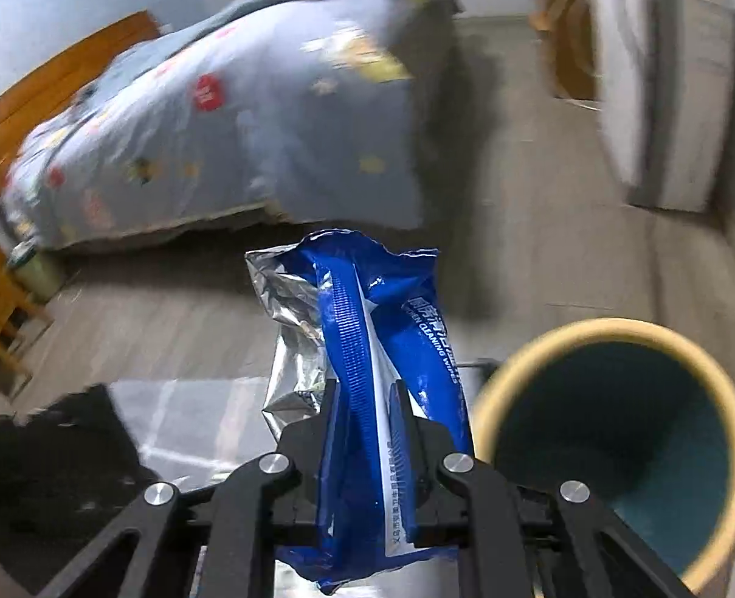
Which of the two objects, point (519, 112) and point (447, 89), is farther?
point (447, 89)

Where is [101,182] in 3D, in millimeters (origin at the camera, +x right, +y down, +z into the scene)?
(-743, -330, 816)

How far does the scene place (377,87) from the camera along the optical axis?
1.499 ft

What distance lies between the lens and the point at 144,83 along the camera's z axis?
0.686 meters

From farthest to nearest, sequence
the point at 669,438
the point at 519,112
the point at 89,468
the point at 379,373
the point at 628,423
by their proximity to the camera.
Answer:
the point at 519,112 > the point at 628,423 > the point at 669,438 > the point at 89,468 > the point at 379,373

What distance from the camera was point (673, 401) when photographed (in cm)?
26.3

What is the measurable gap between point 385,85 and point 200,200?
47.4 cm

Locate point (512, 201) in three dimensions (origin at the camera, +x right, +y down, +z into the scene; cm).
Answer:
(34.2, -22.9, 81.3)

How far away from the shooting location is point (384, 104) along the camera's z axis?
1.536ft

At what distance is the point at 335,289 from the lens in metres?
0.146

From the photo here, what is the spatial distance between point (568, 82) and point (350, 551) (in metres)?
1.465

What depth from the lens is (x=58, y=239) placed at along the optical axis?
3.775 feet

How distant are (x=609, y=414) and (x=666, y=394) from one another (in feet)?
0.288

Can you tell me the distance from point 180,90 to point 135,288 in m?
0.727

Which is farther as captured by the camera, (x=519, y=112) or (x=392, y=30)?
(x=519, y=112)

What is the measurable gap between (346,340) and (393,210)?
48.5 cm

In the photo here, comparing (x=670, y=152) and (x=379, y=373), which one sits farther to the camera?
(x=670, y=152)

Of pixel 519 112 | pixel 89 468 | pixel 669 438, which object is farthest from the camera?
pixel 519 112

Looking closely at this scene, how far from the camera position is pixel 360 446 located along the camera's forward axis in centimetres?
11.5

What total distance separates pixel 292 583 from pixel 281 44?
0.684 m

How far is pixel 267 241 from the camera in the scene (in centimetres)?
97.0

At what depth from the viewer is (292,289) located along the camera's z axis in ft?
0.536

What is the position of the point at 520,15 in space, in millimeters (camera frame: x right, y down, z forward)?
(1153, -2146, 2044)
